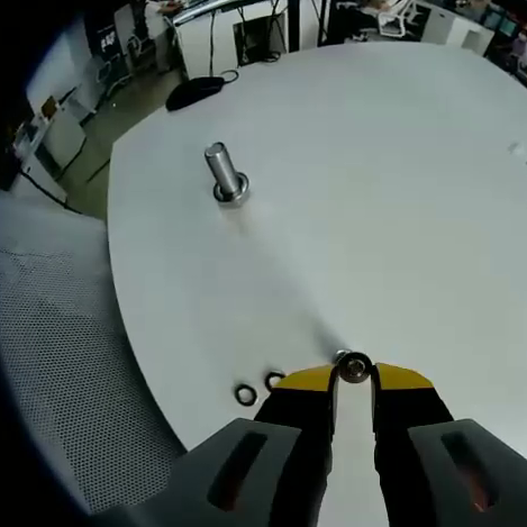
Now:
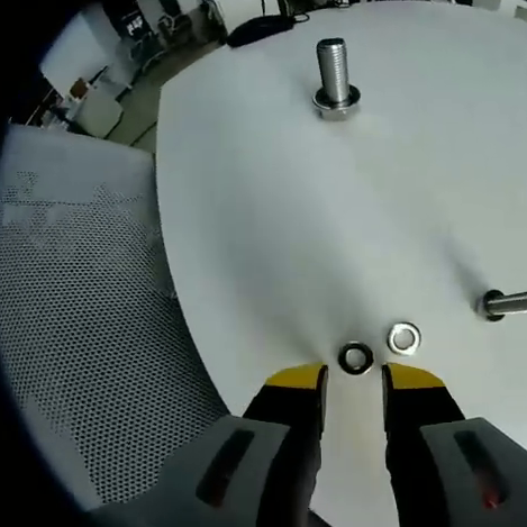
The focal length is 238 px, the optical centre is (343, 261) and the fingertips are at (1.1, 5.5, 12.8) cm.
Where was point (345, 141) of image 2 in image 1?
[240, 226]
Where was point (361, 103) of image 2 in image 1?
[252, 189]
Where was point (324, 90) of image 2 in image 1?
[218, 184]
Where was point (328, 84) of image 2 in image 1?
[221, 180]
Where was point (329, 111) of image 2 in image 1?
[225, 201]
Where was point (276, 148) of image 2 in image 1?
[189, 234]
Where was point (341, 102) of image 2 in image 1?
[232, 194]
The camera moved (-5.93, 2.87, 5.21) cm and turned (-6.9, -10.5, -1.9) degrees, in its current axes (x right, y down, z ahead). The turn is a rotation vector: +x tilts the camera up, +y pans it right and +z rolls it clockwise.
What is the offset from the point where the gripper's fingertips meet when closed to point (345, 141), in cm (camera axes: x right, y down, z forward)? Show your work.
In image 1: (240, 226)
Lens distortion: too large to triangulate
Estimated depth ≈ 15.7 cm
Right of the camera ≈ 0.1 cm
Down from the camera ≈ -8.7 cm
From the fingertips = (right, down, depth) - fingertips = (0.1, -8.7, 15.7) - (1.1, 5.5, 12.8) = (-1.0, -14.2, 2.9) cm
Would closing now pinch that exact spot? no
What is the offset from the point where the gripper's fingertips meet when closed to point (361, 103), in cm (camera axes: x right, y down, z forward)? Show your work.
In image 1: (252, 189)
Lens distortion: too large to triangulate
Estimated depth ≈ 16.6 cm
Right of the camera ≈ 1.4 cm
Down from the camera ≈ -13.1 cm
From the fingertips = (right, down, depth) - fingertips = (1.4, -13.1, 16.6) - (1.1, 5.5, 12.8) = (0.3, -18.6, 3.8) cm
Would closing now pinch that exact spot? no
